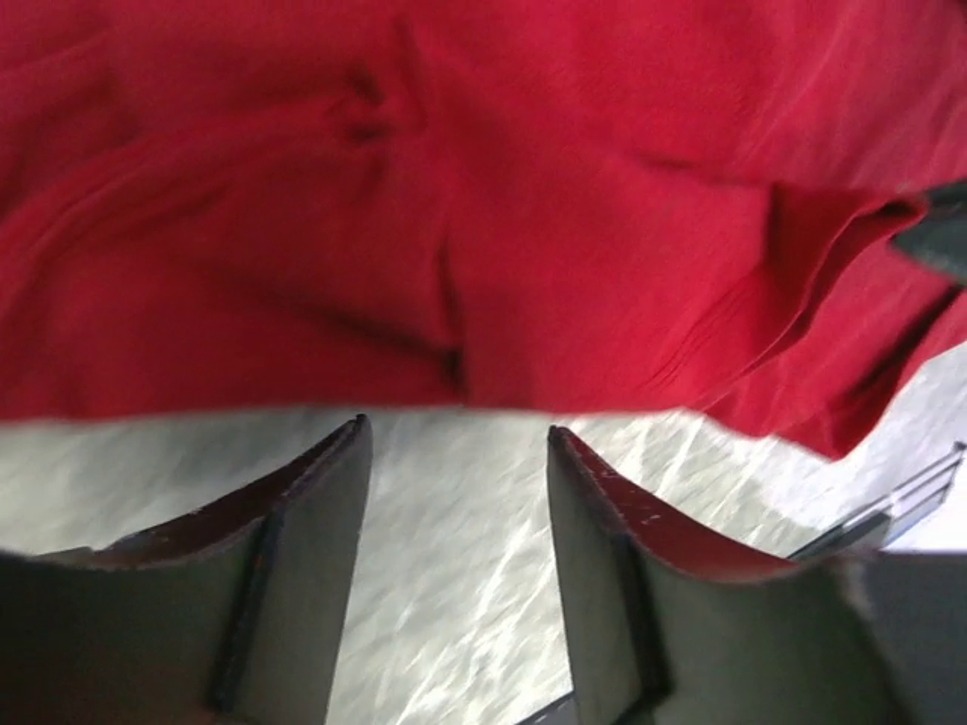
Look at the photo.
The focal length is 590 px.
What's the remaining forward stroke to the red cloth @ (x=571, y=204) in cm? 4.1 centimeters
Operator check: the red cloth left or right of TCP? right
